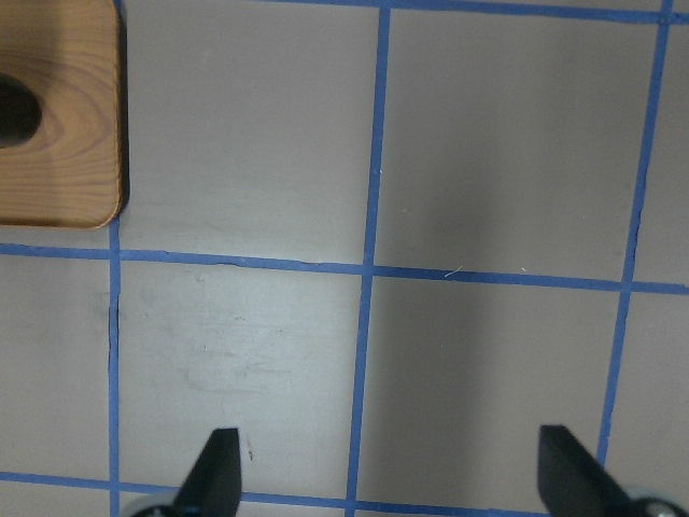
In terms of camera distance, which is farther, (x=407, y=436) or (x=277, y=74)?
(x=407, y=436)

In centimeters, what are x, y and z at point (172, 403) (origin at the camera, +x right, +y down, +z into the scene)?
(-17.4, 14.4, 49.2)

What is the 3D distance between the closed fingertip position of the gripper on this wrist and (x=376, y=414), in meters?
0.34

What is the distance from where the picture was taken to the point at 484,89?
0.44 metres

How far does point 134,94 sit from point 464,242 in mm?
332

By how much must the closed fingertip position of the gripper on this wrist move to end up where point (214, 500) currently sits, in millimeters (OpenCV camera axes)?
(-44, -1, -42)

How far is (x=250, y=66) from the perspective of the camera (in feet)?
1.47

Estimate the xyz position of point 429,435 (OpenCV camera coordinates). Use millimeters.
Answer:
(78, 175, 489)

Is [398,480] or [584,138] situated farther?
[398,480]

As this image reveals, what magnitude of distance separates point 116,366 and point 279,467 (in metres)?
0.19

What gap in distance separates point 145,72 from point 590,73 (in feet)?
1.31

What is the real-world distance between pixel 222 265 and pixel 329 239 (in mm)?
105

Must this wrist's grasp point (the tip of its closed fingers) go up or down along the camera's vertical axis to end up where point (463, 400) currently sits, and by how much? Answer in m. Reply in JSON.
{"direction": "down", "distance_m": 0.080}

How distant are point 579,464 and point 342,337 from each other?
0.36 metres

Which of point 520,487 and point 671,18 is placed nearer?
point 671,18

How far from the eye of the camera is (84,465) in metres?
0.50

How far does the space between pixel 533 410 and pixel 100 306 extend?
1.414 feet

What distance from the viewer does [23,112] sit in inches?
17.34

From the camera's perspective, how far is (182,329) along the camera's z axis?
1.580 ft

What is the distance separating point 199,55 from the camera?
1.468 ft

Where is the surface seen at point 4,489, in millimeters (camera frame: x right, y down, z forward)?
(-356, 240, 510)

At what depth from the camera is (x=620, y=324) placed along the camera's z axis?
468mm

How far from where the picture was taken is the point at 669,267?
1.510ft

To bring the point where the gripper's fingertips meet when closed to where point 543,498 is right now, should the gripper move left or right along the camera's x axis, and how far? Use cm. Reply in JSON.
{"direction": "right", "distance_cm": 4.4}

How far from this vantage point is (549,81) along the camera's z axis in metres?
0.44
